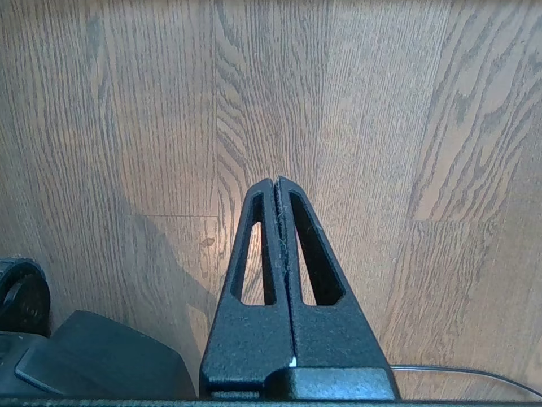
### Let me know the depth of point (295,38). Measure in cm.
40.4

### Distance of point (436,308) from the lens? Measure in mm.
553

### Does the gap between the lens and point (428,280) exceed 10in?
Yep.

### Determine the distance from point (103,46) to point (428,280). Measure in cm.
52.0

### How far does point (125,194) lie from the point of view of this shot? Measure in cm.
46.9

